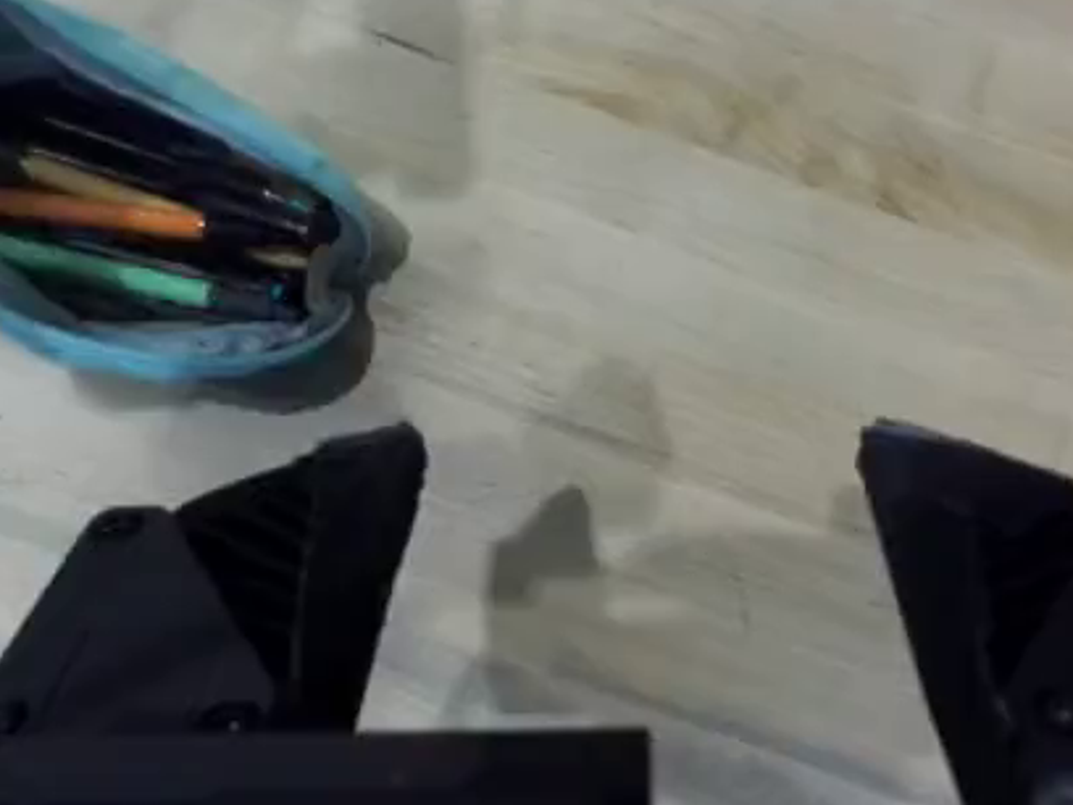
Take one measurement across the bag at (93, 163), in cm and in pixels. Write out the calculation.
Physical size ≈ 10.6 cm
Edge pixels: (12, 338), (149, 45)
Apparent size = √((149 - 12)² + (338 - 45)²) = 323 px
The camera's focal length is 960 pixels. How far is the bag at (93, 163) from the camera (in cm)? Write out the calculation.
Depth = focal length × physical size / apparent size = 960 × 10.6 / 323 = 31.5 cm
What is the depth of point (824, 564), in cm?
38.7
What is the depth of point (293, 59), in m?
0.417
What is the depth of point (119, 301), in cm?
36.3
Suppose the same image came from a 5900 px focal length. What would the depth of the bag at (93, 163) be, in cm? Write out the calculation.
Depth = focal length × physical size / apparent size = 5900 × 10.6 / 323 = 193.6 cm
